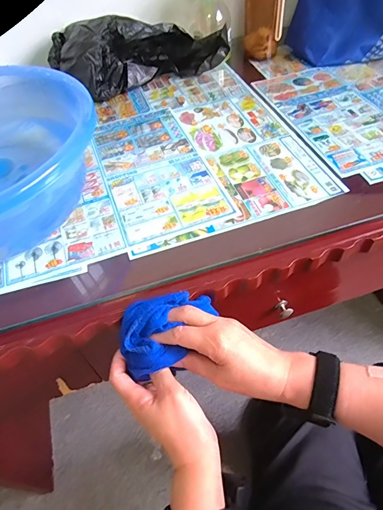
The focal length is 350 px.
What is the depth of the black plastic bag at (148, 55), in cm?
63.9
